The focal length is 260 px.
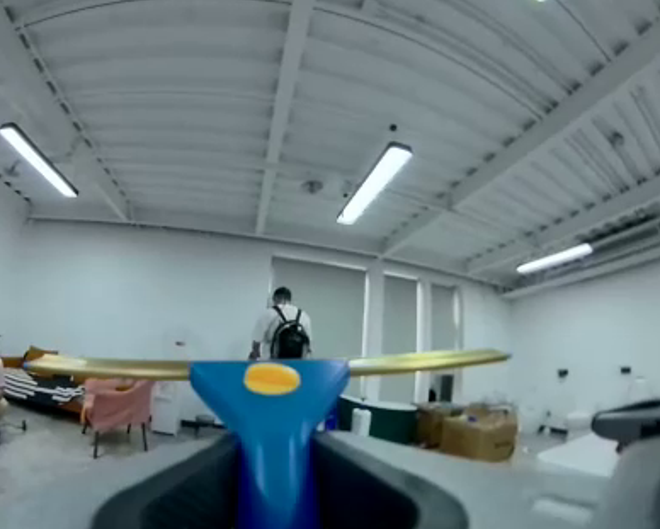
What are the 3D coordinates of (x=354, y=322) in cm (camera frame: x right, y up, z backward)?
(39.5, -87.8, -394.2)

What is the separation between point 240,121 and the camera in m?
1.941

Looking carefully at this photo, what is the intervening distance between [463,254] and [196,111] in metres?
4.267

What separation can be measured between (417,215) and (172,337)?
336.1 cm

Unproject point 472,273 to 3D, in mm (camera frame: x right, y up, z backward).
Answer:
(2522, -90, -4513)

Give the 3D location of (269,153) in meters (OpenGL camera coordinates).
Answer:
(-0.475, 0.950, -2.107)

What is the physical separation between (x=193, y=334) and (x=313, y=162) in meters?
2.509

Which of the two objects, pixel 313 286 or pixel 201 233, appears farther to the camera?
pixel 313 286

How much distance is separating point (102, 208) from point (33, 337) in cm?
216.7

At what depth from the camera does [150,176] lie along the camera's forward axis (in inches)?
94.54

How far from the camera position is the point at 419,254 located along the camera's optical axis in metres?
4.298

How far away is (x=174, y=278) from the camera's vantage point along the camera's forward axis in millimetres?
3058

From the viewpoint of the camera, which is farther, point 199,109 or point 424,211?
point 424,211

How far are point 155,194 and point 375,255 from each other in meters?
3.197

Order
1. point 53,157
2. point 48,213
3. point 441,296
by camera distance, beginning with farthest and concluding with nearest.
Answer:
1. point 441,296
2. point 48,213
3. point 53,157

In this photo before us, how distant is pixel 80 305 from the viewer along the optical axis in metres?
2.421

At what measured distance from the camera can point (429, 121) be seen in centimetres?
197.4

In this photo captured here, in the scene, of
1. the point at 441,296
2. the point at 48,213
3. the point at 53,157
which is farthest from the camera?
the point at 441,296

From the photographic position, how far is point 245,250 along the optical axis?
356.8 cm

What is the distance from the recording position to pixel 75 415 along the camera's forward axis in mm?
1700

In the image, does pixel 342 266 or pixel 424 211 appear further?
pixel 342 266

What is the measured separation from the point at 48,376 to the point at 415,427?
490.7cm

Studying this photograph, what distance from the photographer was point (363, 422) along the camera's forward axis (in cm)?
99.3
